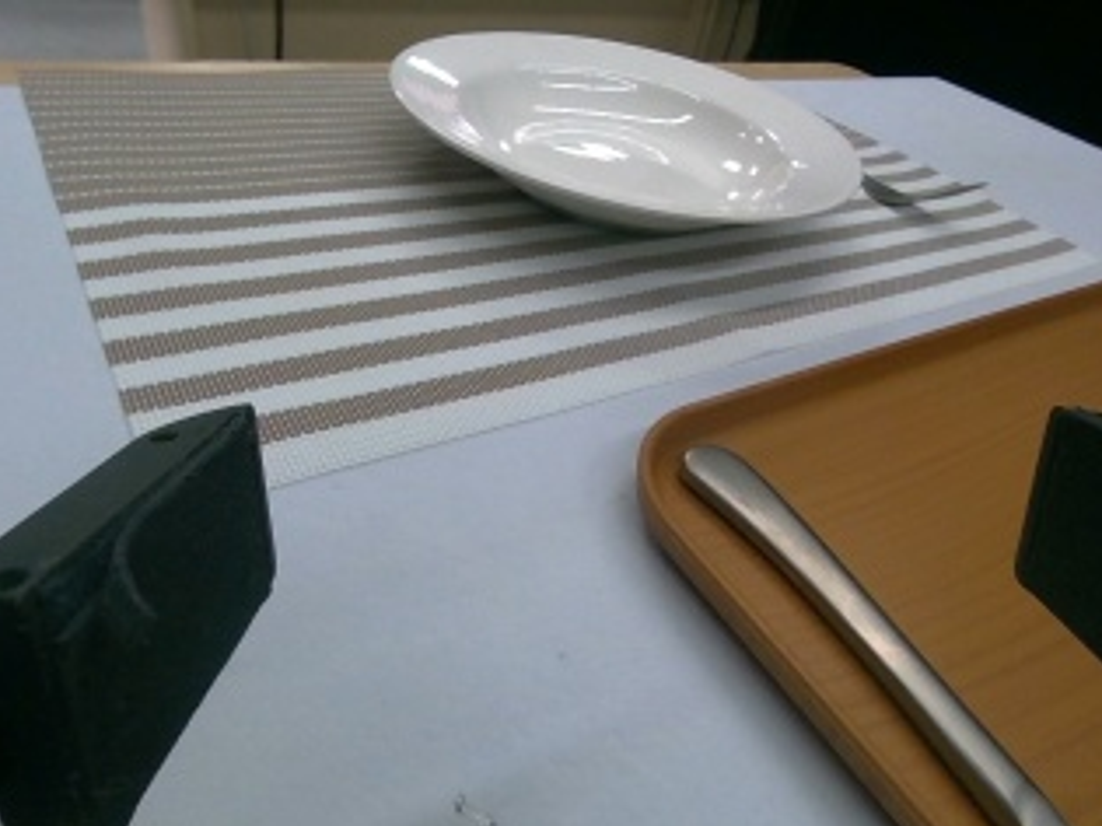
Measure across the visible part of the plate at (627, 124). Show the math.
Physical span ≈ 19.8 cm
Opposite edges: (392, 88), (858, 182)
Span in pixels = √((858 - 392)² + (182 - 88)²) = 475 px
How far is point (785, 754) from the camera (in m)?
0.15
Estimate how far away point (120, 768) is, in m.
0.06
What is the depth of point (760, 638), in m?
0.16
